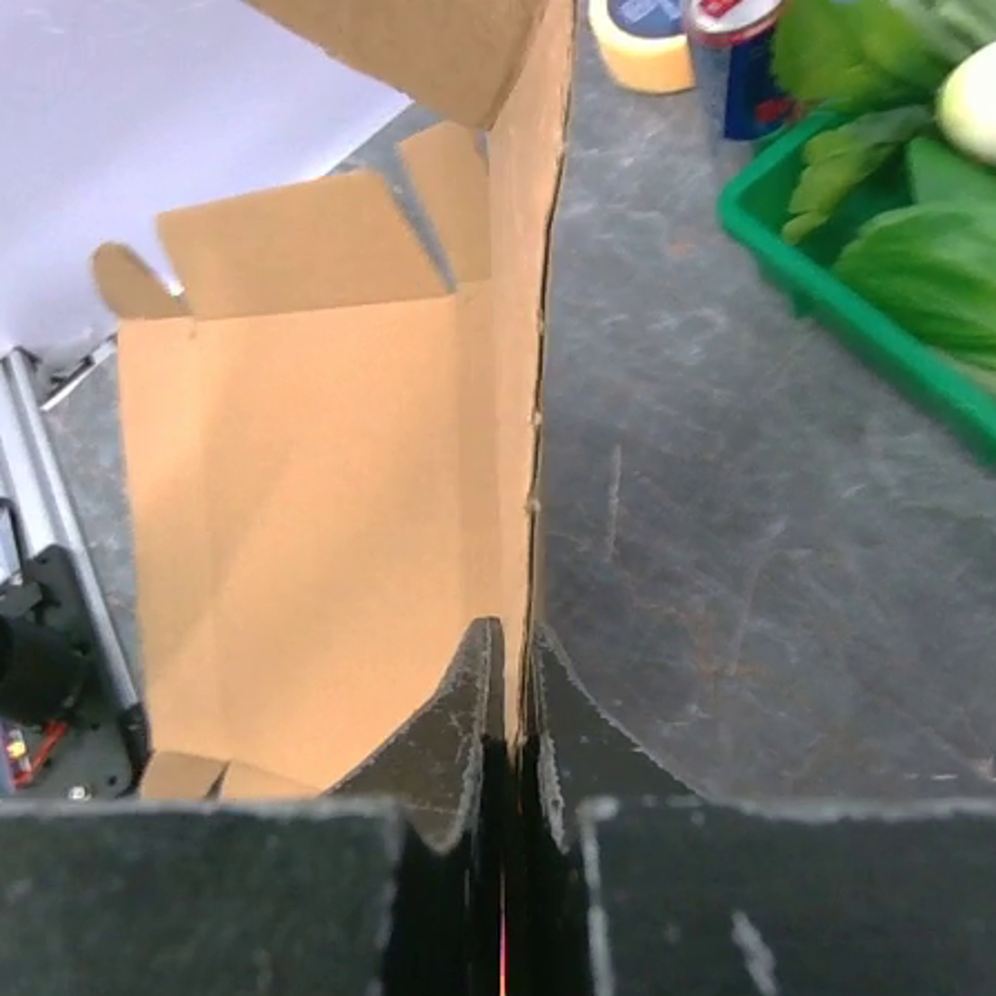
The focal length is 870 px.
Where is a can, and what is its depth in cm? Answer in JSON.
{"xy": [728, 30], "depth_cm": 39.7}
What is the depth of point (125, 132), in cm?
63.7
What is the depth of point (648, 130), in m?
0.566
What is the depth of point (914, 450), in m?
0.433
